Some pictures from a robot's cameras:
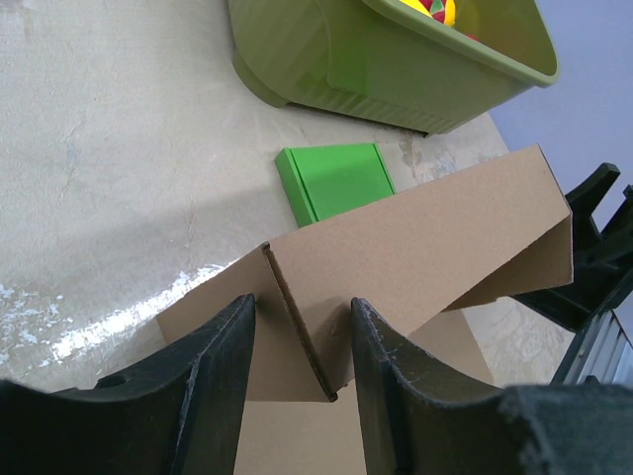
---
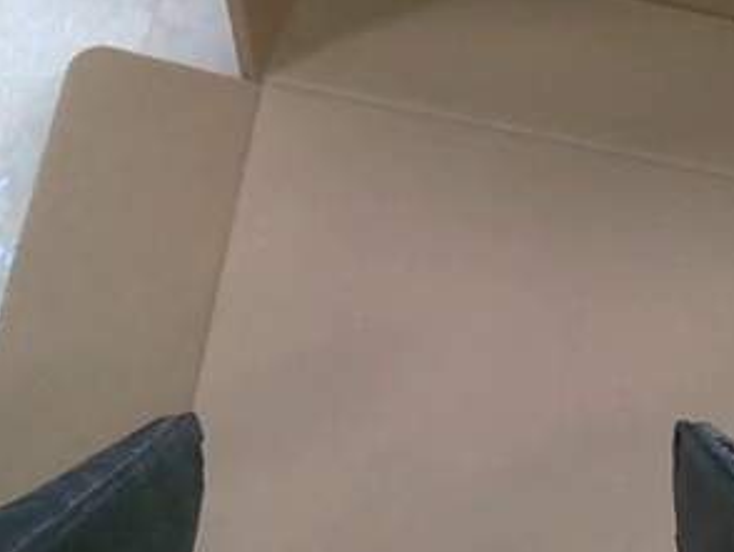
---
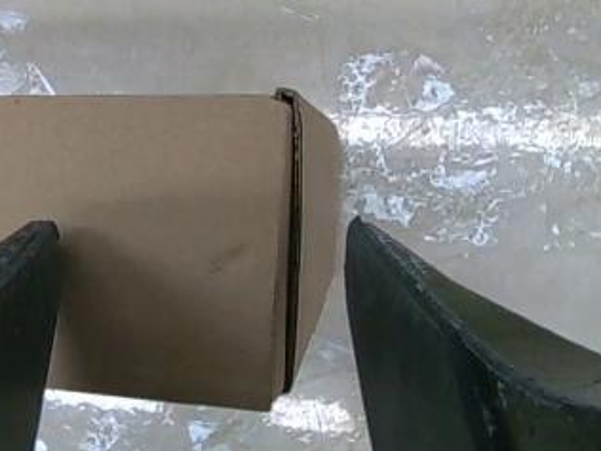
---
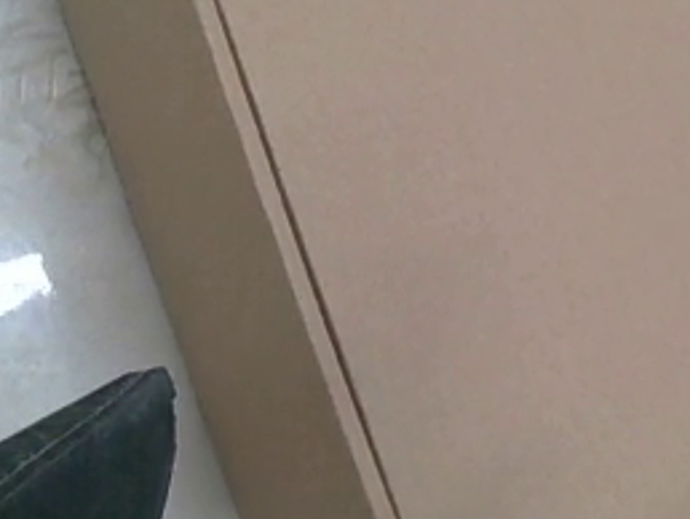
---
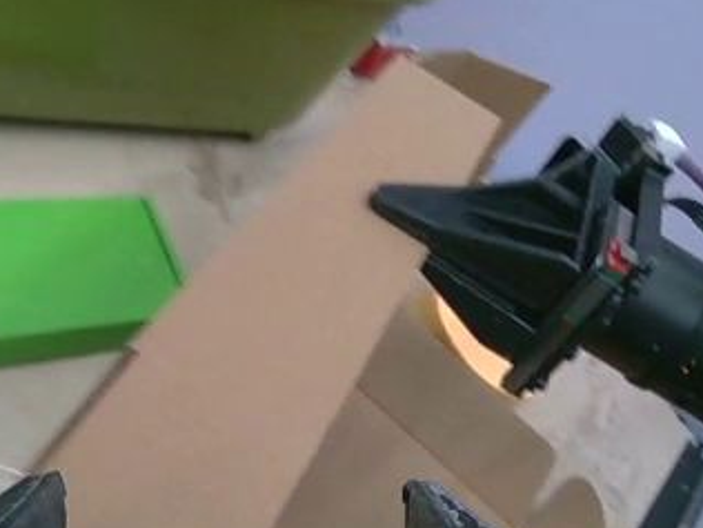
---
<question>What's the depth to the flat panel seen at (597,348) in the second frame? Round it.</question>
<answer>approx. 30 cm</answer>
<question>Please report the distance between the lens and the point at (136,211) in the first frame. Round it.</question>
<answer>approx. 29 cm</answer>
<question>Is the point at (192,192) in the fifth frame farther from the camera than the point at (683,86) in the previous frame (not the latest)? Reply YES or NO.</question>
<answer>YES</answer>
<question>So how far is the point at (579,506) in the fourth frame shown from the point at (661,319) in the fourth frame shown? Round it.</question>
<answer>approx. 6 cm</answer>
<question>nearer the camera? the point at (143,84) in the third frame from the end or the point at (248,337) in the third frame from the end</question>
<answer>the point at (248,337) in the third frame from the end</answer>
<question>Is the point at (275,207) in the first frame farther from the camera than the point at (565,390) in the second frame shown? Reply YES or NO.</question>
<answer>YES</answer>
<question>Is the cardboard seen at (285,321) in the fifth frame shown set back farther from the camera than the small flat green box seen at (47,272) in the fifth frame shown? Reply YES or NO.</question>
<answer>NO</answer>
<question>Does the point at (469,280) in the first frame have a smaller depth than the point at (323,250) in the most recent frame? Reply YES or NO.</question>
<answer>YES</answer>
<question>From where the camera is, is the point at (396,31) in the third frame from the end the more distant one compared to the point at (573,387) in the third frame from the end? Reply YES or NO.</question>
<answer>YES</answer>
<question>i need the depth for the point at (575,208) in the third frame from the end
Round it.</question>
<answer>approx. 32 cm</answer>
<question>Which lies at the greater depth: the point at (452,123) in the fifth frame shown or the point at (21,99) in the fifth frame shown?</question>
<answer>the point at (21,99) in the fifth frame shown</answer>
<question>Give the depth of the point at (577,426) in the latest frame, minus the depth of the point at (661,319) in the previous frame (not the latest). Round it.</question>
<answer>40 cm</answer>
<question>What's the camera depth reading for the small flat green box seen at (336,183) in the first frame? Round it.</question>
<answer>approx. 39 cm</answer>
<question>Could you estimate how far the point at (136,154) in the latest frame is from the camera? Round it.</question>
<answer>approx. 55 cm</answer>
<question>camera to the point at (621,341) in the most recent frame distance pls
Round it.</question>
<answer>approx. 35 cm</answer>
